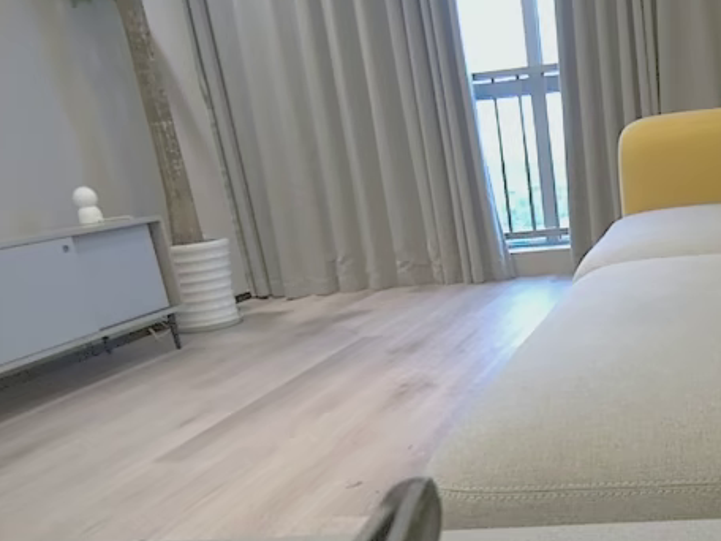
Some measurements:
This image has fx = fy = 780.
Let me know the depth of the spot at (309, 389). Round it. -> About 92 in from the camera.
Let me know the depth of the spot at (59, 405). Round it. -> About 104 in from the camera.
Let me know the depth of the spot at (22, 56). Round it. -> About 131 in from the camera.
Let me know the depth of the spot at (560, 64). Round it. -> About 142 in from the camera.
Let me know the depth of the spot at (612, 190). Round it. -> About 140 in from the camera.
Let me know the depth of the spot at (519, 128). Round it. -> About 152 in from the camera.
